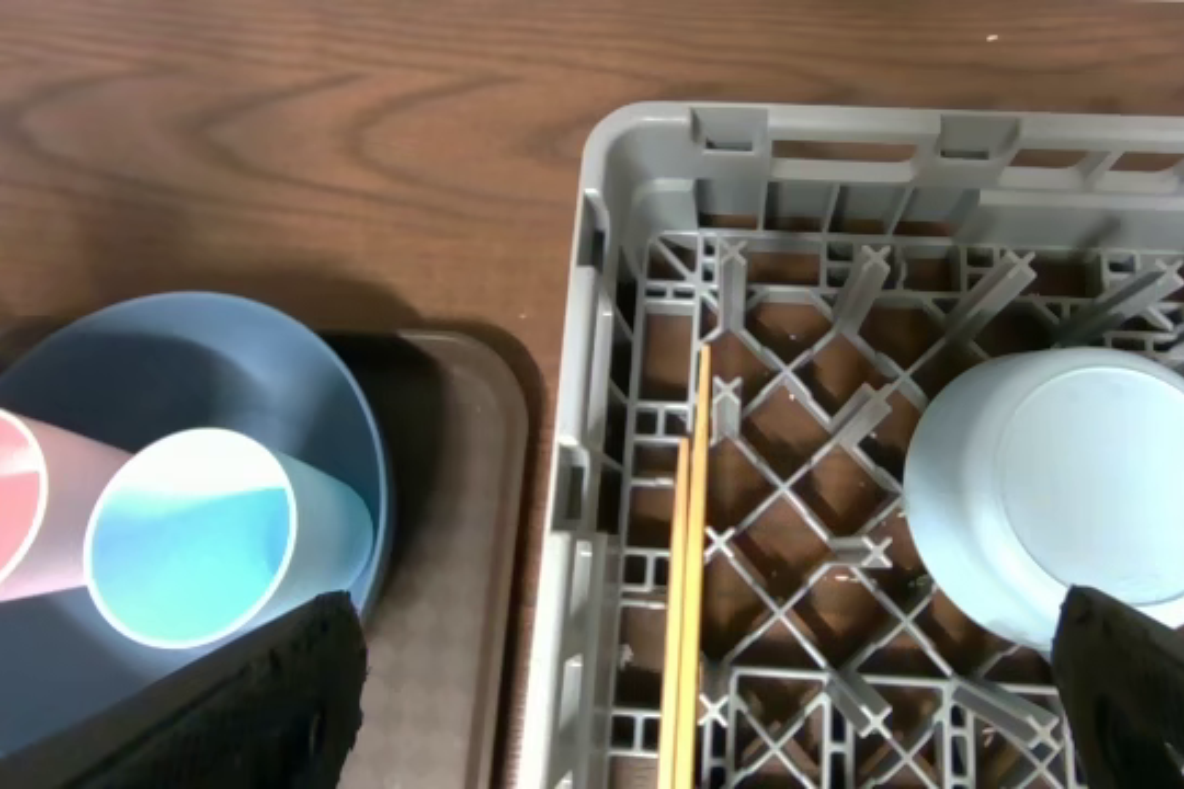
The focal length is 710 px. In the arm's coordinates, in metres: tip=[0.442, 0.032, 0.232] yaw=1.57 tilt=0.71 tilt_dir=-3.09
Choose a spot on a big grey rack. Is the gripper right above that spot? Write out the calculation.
Big grey rack: at (634, 178)
Spot straight below the gripper: (717, 610)
Offset right in the picture ≈ -0.034 m
Offset up in the picture ≈ 0.177 m
Picture right, in the arm's axes = (cos(yaw), sin(yaw)) = (cos(1.57), sin(1.57)) = (0.001, 1.000)
Picture up, in the arm's axes = (-sin(yaw), cos(yaw)) = (-1.000, 0.001)
Move = offset right * picture right + offset up * picture up = -0.034 * (0.001, 1.000) + 0.177 * (-1.000, 0.001) = (-0.177, -0.034) m
Goal = tip + move = (0.442, 0.032) + (-0.177, -0.034) = (0.265, -0.002) m
Length of the move = sqrt((-0.177)^2 + (-0.034)^2) = 0.180 m
Lined up (within 0.02 m)? 0.180 >= 0.02, so no
